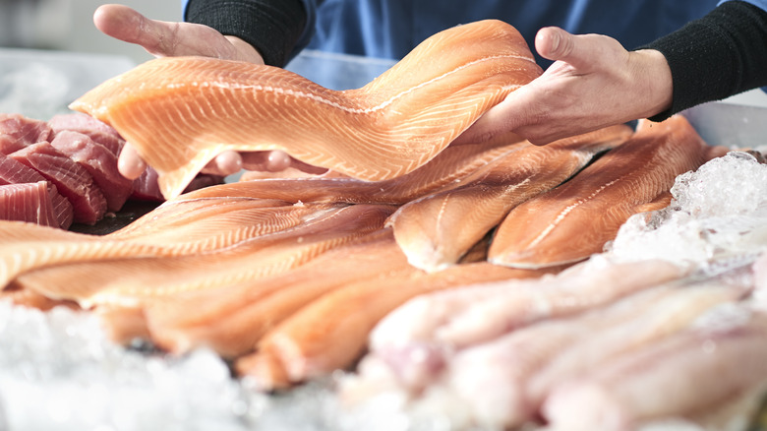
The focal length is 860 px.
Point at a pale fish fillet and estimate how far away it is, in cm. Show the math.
Pixel: (310, 110)
Edges: (70, 106), (538, 75)
Size in pixels = √((538 - 70)² + (106 - 75)²) = 469 px
Physical size ≈ 43.0 cm
Distance from the camera = focal length · physical size / size in pixels = 860 · 43.0 / 469 = 78.8 cm
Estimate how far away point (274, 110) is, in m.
0.77
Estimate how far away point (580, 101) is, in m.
0.89
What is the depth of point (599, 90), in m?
0.89
